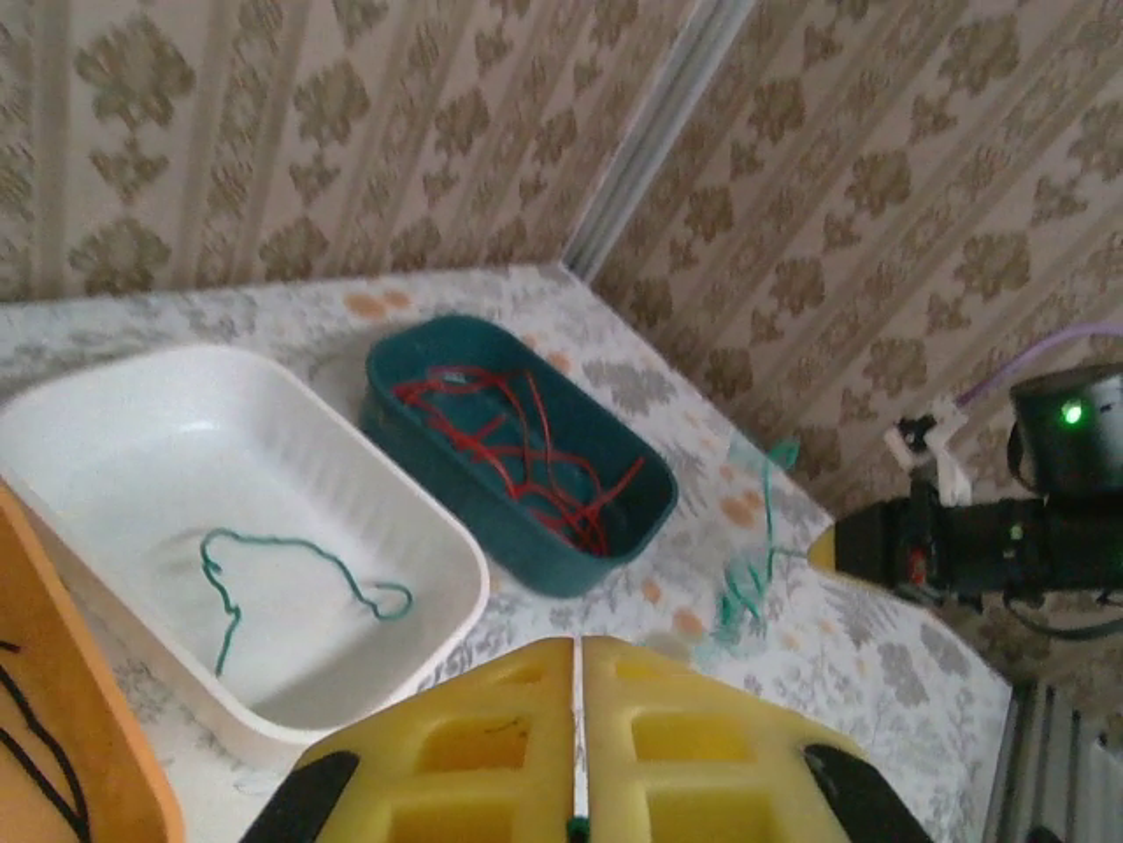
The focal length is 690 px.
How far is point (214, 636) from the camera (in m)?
0.358
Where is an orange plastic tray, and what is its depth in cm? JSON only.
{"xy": [60, 671], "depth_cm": 28.5}
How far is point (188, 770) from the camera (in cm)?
31.2
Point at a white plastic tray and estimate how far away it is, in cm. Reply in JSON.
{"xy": [137, 455], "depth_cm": 40.9}
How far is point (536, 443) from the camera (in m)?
0.596
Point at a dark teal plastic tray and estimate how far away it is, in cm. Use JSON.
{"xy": [520, 543], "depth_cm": 45.6}
